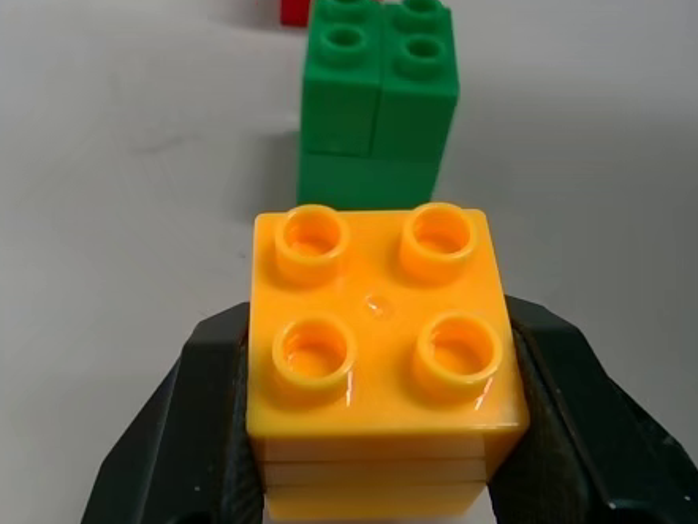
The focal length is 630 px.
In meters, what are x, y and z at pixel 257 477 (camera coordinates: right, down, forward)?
(-0.012, 0.027, 0.078)

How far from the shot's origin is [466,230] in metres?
0.083

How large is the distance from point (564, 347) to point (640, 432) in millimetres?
14

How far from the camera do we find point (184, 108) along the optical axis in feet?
0.556

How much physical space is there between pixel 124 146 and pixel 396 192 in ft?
0.236

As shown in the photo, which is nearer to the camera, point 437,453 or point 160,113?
point 437,453

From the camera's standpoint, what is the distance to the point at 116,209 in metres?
0.145

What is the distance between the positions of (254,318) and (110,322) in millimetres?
59

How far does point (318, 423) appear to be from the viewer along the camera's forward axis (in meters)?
0.070

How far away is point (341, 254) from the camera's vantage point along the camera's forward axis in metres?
0.079

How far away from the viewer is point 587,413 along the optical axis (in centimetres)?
6.7

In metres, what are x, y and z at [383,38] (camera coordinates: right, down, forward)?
(0.007, -0.045, 0.129)

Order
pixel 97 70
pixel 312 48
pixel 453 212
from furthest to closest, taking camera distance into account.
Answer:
1. pixel 97 70
2. pixel 312 48
3. pixel 453 212

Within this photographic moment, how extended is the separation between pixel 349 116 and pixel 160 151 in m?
0.059

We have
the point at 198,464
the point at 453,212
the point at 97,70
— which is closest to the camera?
the point at 198,464

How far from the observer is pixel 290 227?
8.2 cm

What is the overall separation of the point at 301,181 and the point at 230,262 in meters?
0.024

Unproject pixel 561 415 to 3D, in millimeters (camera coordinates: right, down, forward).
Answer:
(23, 16, 67)

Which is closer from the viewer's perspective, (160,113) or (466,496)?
(466,496)

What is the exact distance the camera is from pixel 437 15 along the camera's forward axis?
13.1 centimetres

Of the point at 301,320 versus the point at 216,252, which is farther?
the point at 216,252

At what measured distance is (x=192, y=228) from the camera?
0.144 meters

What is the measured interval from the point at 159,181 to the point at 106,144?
20 millimetres
